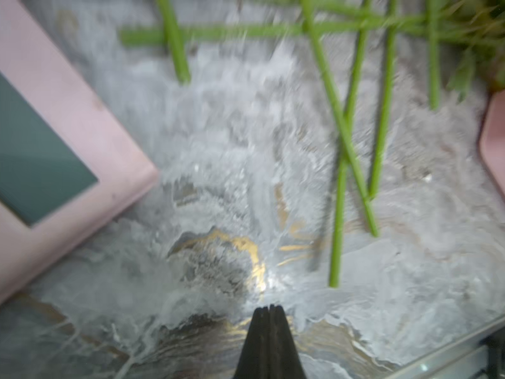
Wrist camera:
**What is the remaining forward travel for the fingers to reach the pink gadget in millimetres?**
Estimated 13 millimeters.

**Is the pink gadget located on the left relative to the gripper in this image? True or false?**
true

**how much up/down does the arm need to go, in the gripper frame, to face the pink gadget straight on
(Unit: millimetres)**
62 millimeters up in the tool frame.

